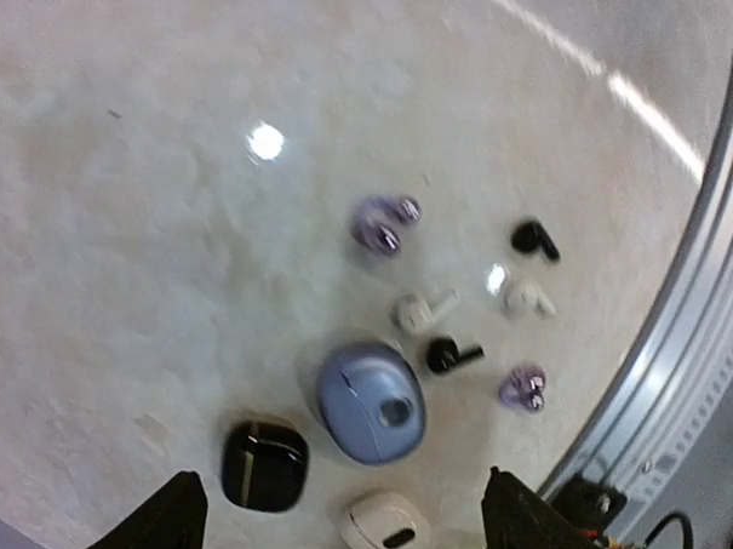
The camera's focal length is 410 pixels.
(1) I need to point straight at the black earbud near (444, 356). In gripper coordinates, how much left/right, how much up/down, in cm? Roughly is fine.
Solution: right 5 centimeters, down 3 centimeters
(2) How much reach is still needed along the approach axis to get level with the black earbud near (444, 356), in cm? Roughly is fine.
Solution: 10 centimeters
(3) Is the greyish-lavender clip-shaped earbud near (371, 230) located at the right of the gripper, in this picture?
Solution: yes
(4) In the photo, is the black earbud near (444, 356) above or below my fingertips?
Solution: above
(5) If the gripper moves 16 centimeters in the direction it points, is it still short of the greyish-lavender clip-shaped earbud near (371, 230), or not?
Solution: no
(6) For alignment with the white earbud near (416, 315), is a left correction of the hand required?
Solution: no
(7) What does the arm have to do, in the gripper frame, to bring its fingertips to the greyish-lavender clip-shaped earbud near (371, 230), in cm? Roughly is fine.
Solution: right 1 centimeter, up 3 centimeters, forward 12 centimeters
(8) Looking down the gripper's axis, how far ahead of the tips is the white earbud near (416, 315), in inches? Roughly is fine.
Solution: 4 inches
